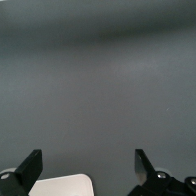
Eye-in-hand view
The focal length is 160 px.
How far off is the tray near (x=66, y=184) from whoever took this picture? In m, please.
0.513 m.
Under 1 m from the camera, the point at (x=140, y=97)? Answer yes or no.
Yes.
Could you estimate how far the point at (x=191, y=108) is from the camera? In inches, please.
20.3 in.
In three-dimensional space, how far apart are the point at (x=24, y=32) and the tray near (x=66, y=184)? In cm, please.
53.0 cm.
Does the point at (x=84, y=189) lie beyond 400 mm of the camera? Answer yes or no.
Yes.
